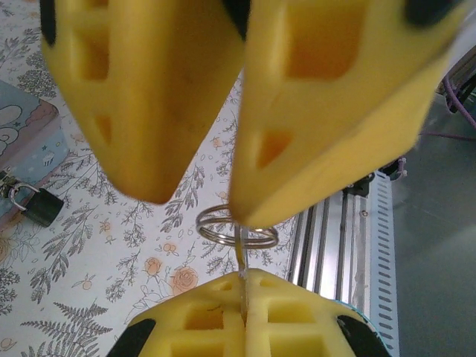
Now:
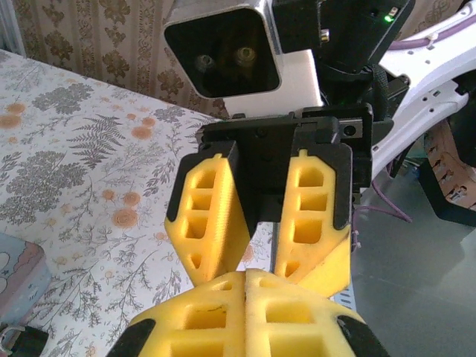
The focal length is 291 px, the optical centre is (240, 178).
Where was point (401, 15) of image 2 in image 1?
moved
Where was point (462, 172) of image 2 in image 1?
out of view
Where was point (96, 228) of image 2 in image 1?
hidden
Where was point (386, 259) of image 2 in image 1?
[435, 192]
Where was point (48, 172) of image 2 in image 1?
hidden
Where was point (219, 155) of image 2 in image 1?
out of view
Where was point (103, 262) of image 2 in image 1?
hidden
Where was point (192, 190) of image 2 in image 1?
moved
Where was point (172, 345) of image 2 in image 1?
on the gripper
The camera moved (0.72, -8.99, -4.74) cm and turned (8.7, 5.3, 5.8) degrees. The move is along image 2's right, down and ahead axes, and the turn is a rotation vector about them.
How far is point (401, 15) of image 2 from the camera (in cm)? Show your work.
Match in image 1: it moved, so can't triangulate
Depth: about 18.5 cm
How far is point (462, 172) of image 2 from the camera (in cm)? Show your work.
Match in image 1: out of view, so can't triangulate
Depth: about 61.1 cm
